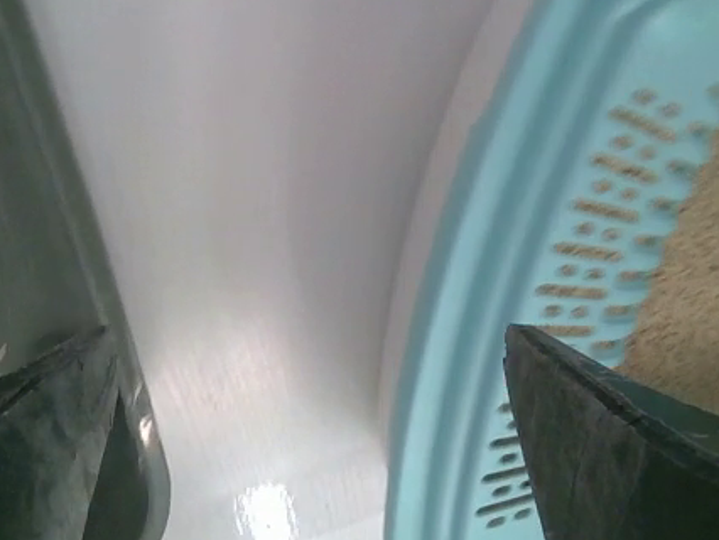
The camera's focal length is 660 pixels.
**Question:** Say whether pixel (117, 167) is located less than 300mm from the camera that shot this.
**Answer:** Yes.

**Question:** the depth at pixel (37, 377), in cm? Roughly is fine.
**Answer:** About 11cm from the camera.

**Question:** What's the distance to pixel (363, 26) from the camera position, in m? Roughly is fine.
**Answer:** Maybe 0.27m.

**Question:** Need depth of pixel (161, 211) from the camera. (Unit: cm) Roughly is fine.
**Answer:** The depth is 27cm.

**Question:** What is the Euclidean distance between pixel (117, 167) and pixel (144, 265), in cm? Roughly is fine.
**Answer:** That's roughly 4cm.

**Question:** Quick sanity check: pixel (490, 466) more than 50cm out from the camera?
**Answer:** No.

